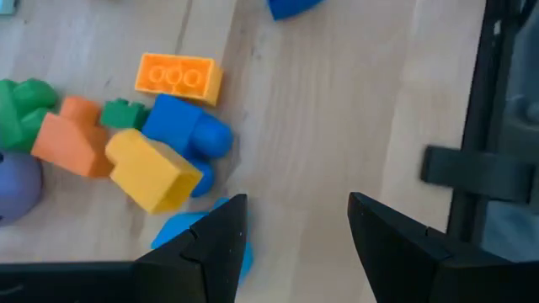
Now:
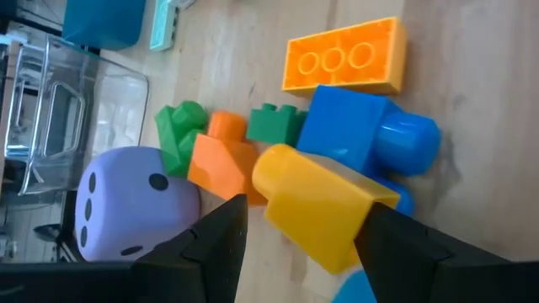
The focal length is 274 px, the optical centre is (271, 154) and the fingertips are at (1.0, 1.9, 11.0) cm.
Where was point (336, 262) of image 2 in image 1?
[153, 204]
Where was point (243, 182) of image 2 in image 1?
[95, 159]
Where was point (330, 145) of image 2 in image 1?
[166, 135]
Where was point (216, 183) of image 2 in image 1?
[65, 158]
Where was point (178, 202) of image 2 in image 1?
[17, 177]
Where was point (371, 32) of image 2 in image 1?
[199, 64]
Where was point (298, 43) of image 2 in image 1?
[150, 57]
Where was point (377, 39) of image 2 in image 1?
[202, 70]
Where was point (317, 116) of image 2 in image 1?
[157, 114]
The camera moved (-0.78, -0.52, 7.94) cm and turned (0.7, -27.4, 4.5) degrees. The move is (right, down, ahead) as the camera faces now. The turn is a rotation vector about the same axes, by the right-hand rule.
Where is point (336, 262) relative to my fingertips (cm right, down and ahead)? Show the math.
In image 1: (153, 204)
Lens distortion: small
Corrected for the turn = (153, 204) rotated by (-0.7, 27.4, -4.5) degrees = (294, 207)
Parallax in y = 207 - 262 = -55 px
Pixels from centre = 207 - 154 = 53 px
Depth = (focal length * move down - pixels from centre * move ahead) / parallax = (274 * (-0.52) - 53 * 7.94) / (-55) = (-142.48 - 420.82) / (-55) = -563.3 / (-55) = 10.2 cm
Right of the camera = (x - centre x) * depth / focal length = (336 - 271) * 10.2 / 274 = 2.4 cm
Down from the camera = (y - centre y) * depth / focal length = (262 - 154) * 10.2 / 274 = 4.0 cm
From the fingertips = (right, down, depth) - fingertips = (2.4, 4.0, 10.2) - (1.0, 1.9, 11.0) = (1.4, 2.1, -0.8) cm
Would closing now pinch that exact spot? maybe
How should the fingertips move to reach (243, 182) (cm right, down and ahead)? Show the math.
In image 1: (95, 159)
Lens distortion: small
Corrected for the turn = (95, 159) rotated by (-0.7, 27.4, -4.5) degrees = (246, 168)
Parallax in y = 168 - 182 = -14 px
Pixels from centre = 168 - 154 = 14 px
Depth = (focal length * move down - pixels from centre * move ahead) / parallax = (274 * (-0.52) - 14 * 7.94) / (-14) = (-142.48 - 111.16) / (-14) = -253.64 / (-14) = 18.1 cm
Right of the camera = (x - centre x) * depth / focal length = (243 - 271) * 18.1 / 274 = -1.8 cm
Down from the camera = (y - centre y) * depth / focal length = (182 - 154) * 18.1 / 274 = 1.8 cm
From the fingertips = (right, down, depth) - fingertips = (-1.8, 1.8, 18.1) - (1.0, 1.9, 11.0) = (-2.8, -0.1, 7.1) cm
Would closing now pinch that exact spot? no
